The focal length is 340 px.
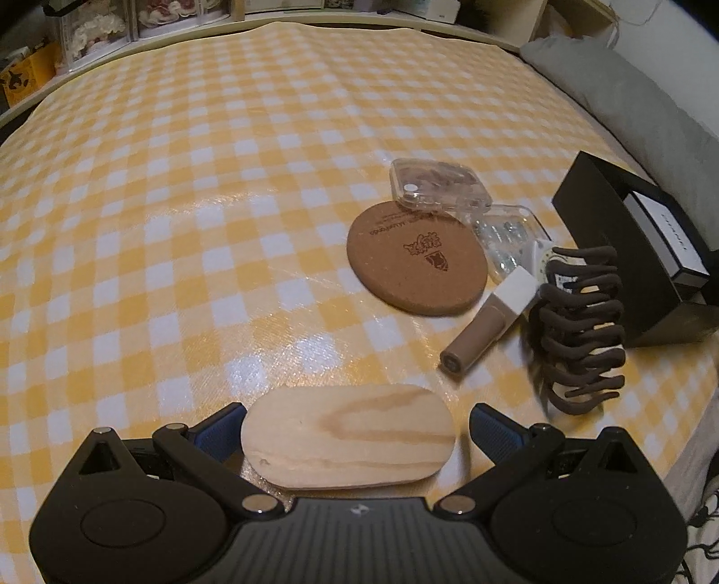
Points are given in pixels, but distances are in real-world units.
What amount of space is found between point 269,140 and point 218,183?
6.9 centimetres

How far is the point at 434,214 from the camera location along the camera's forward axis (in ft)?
0.752

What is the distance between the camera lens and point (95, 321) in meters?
0.154

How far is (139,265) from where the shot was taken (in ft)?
0.579

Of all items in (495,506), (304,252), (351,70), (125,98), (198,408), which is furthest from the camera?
(351,70)

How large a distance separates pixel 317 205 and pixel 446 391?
0.500 ft

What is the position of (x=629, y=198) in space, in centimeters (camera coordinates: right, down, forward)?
(29.7, -14.2, 25.7)

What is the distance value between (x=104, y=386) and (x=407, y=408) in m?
0.157

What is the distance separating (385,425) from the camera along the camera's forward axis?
0.438 ft

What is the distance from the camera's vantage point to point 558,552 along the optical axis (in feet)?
0.132

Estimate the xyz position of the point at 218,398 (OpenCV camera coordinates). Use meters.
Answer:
(-0.069, 0.035, 0.151)

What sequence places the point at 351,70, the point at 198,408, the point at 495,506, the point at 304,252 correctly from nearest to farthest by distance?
the point at 495,506
the point at 198,408
the point at 304,252
the point at 351,70

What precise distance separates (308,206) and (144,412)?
0.554 ft

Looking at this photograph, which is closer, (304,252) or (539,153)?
(304,252)

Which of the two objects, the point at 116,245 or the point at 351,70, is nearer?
the point at 116,245

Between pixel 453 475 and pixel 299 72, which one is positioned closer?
pixel 453 475

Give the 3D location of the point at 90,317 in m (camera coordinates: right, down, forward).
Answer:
(-0.163, -0.006, 0.154)

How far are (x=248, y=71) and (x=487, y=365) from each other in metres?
0.416

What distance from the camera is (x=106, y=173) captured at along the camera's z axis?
20.3 cm

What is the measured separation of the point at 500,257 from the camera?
0.759 ft

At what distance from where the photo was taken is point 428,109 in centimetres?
32.2

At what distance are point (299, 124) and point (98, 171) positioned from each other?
0.193 m

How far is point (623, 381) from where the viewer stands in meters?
0.155
